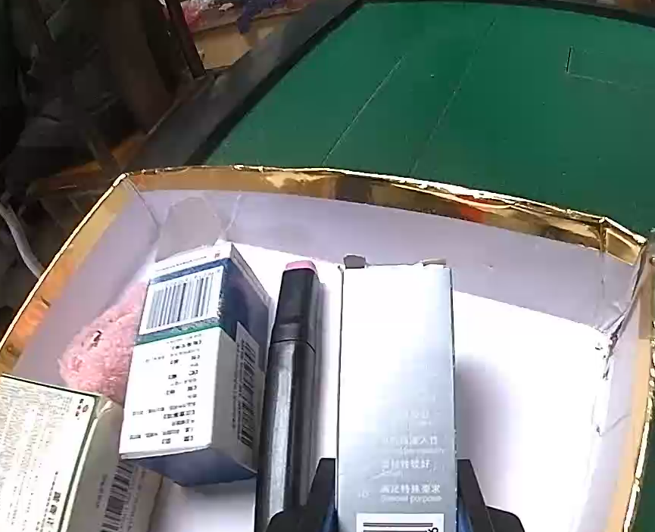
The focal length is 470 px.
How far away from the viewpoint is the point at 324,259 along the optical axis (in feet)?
0.619

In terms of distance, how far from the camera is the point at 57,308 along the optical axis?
0.616 feet

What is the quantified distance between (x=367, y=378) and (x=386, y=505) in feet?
0.096

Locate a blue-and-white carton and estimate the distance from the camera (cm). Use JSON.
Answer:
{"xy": [193, 362], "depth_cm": 13.4}

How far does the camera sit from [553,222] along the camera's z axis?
128 millimetres

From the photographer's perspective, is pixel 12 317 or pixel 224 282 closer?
pixel 224 282

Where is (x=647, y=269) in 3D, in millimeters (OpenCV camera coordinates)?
(89, -3, 109)

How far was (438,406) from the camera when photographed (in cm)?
9.7

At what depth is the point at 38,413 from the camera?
0.132m

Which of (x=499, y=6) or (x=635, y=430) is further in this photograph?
(x=499, y=6)

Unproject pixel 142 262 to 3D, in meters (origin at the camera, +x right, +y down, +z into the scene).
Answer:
(-0.096, -0.005, 0.230)

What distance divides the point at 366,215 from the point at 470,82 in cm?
15.4

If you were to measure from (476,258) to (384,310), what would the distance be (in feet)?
0.184

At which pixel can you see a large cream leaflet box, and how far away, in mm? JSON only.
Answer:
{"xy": [23, 505], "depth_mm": 111}

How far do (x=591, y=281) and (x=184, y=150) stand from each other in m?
0.243

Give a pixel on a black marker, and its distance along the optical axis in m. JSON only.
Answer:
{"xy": [291, 384], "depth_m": 0.144}

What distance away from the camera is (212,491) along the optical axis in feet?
0.463

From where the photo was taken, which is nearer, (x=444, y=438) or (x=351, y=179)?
(x=444, y=438)

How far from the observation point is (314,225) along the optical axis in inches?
7.07

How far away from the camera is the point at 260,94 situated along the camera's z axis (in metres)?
0.314
